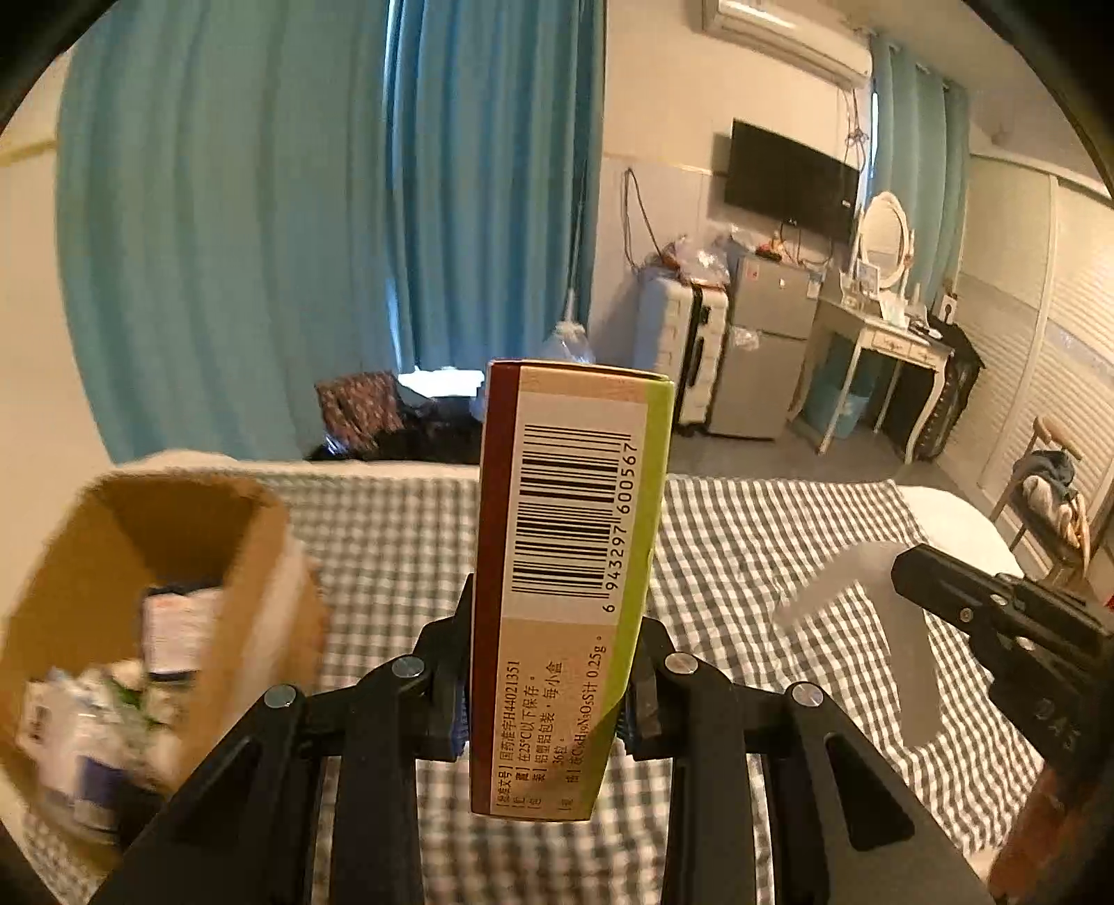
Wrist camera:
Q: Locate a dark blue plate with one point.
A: I can't spot any dark blue plate.
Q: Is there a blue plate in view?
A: nope
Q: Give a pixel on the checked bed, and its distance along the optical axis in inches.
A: (752, 537), 16.0 inches
